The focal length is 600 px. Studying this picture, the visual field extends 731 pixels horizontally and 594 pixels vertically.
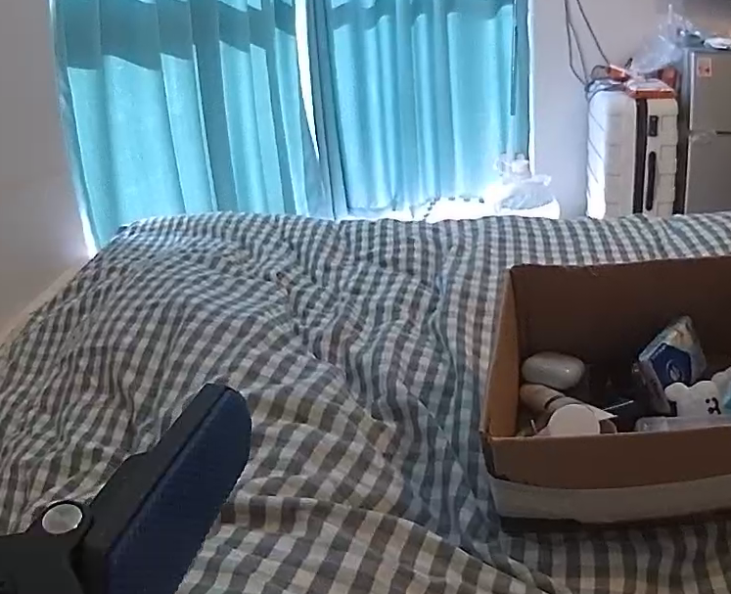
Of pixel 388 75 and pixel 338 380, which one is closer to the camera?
pixel 338 380

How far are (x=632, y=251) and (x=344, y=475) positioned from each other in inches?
18.63

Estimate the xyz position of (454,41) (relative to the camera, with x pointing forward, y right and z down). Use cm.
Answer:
(229.0, 33.9, -104.1)

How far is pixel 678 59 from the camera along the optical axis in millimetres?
1815

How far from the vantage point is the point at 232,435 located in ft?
0.376

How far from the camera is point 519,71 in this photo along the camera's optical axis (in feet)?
7.474

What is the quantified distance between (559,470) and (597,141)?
1929 mm

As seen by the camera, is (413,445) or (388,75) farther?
(388,75)

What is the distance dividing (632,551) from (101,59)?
48.86 inches

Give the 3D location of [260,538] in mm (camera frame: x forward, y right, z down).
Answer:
(310, -62, 132)

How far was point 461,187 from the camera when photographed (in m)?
2.566

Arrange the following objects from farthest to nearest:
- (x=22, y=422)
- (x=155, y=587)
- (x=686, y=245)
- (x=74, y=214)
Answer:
(x=74, y=214)
(x=686, y=245)
(x=22, y=422)
(x=155, y=587)

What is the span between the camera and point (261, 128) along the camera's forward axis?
1.878 metres

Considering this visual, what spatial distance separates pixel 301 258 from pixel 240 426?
0.693m

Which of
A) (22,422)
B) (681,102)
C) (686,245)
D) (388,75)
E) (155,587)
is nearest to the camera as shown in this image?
(155,587)

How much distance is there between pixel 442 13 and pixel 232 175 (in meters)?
1.173

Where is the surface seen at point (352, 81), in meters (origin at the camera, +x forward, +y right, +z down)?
(2.410, -0.074, -0.888)

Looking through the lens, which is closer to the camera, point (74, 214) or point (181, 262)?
point (181, 262)

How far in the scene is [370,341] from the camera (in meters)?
0.594

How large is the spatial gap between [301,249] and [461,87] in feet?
5.953

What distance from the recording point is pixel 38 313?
729 millimetres

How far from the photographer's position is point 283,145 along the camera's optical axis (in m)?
2.038

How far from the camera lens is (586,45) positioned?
2106 millimetres
